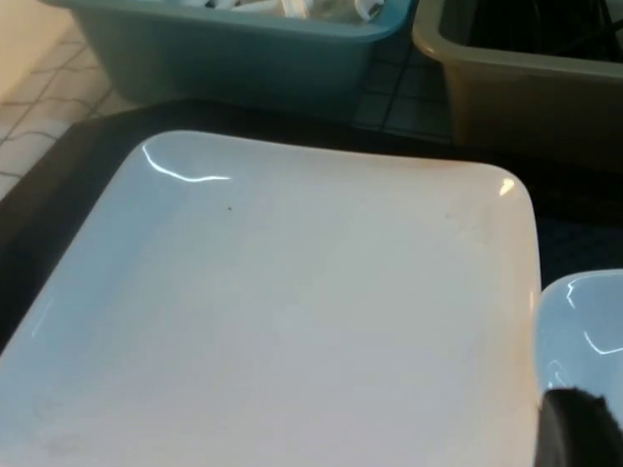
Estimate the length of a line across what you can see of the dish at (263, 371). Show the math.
Physical size ≈ 24.6 cm
Opposite edges: (27, 313), (533, 370)
Apparent size = sqrt((533 - 27)^2 + (370 - 313)^2) = 509 px
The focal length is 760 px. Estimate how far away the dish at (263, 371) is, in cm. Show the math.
Depth = focal length * physical size / apparent size = 760 * 24.6 / 509 = 36.7 cm
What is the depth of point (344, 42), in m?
0.431
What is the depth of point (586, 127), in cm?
44.7
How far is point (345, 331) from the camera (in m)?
0.388
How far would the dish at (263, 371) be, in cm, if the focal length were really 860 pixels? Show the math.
Depth = focal length * physical size / apparent size = 860 * 24.6 / 509 = 41.6 cm
